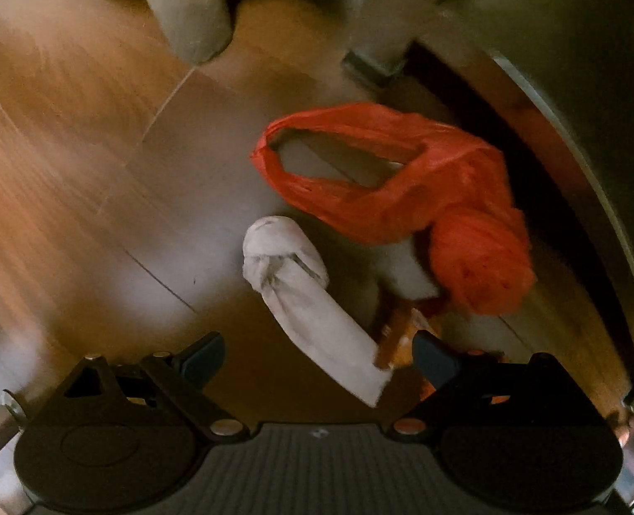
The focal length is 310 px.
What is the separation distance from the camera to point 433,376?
0.348ft

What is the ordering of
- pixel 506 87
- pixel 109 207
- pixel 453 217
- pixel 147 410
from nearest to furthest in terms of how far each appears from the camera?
pixel 147 410 → pixel 506 87 → pixel 453 217 → pixel 109 207

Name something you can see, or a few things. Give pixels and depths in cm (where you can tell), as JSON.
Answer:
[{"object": "orange plastic bag", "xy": [410, 191], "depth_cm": 18.3}, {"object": "brown wrapper", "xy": [399, 333]}, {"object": "grey furniture leg", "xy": [193, 21], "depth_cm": 14.6}]

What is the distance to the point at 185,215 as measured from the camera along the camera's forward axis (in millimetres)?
202

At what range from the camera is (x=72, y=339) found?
21.7cm

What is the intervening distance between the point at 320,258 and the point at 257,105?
11.1cm

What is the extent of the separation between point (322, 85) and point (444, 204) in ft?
0.369

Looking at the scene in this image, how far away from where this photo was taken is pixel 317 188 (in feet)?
0.630

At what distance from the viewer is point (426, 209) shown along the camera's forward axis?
0.184 meters

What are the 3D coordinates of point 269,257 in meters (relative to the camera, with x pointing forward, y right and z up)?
(0.189, -0.029, 0.000)

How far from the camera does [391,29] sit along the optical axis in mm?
116

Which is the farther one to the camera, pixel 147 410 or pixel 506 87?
pixel 506 87

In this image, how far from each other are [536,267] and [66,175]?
0.397 metres

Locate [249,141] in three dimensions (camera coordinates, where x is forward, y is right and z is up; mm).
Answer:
(194, -45, 77)

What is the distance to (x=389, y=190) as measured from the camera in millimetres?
186

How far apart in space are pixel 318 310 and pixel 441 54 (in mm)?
159

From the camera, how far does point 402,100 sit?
191 mm

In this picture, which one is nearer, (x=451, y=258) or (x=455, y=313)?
(x=451, y=258)
